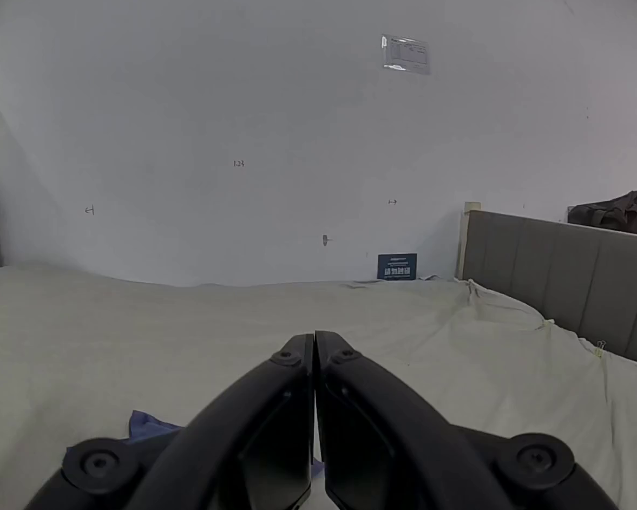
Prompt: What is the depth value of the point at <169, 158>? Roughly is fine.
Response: 104 cm

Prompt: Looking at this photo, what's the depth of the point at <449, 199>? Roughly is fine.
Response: 125 cm

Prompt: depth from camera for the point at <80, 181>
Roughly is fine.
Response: 100 cm

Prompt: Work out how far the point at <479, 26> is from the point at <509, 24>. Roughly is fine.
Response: 23 cm

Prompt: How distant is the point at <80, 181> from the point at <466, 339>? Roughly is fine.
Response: 146 cm

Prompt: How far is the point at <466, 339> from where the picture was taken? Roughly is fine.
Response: 72 cm

